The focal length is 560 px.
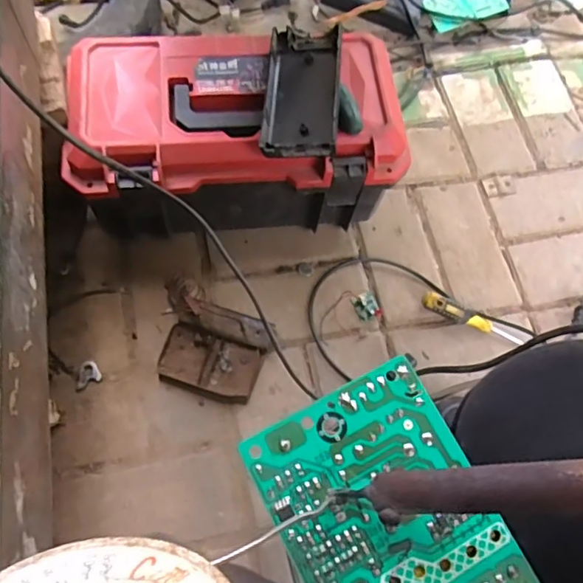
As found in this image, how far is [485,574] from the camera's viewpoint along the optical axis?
177 mm

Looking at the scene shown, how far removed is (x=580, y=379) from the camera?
0.203 metres

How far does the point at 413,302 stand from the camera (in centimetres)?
70.2

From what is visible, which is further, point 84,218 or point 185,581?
point 84,218

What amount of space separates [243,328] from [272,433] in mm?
462

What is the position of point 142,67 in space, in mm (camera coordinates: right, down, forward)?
(-157, -236, 586)

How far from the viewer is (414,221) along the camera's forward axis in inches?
29.52

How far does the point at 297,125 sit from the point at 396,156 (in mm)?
113

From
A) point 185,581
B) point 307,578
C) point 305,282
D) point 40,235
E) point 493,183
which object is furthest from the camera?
point 493,183

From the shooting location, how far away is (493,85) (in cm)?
84.5

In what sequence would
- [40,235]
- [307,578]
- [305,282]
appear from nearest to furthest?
1. [307,578]
2. [40,235]
3. [305,282]

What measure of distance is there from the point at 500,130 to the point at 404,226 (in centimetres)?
23.1

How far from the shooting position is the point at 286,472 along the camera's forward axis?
182 mm

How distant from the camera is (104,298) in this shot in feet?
2.189

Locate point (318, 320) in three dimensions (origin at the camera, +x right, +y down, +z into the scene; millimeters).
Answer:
(33, 35, 675)

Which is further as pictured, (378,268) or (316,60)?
(378,268)

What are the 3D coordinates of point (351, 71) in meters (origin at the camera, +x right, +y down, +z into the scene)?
(0.066, -0.240, 0.607)

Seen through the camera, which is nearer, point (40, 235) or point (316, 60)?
point (40, 235)

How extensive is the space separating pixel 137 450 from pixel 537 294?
53.6 centimetres

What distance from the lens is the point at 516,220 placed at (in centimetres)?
76.5

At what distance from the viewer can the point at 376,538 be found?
178 mm

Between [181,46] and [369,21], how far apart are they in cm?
40.4

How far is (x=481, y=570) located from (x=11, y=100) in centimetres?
44.7
